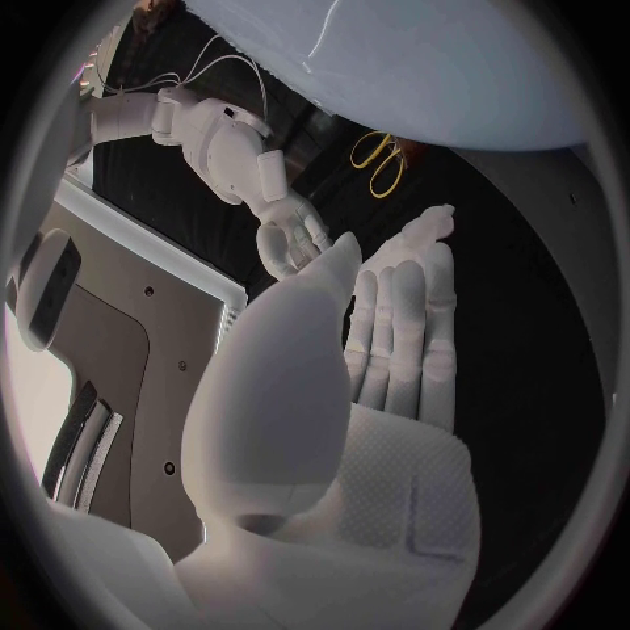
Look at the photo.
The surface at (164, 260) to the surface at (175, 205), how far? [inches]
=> 13.7 in
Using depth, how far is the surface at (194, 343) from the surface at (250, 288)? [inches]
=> 23.1 in
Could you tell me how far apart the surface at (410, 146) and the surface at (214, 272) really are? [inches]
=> 58.6 in
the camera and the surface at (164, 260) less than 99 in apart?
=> yep
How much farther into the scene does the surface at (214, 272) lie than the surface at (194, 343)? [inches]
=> 9.1 in
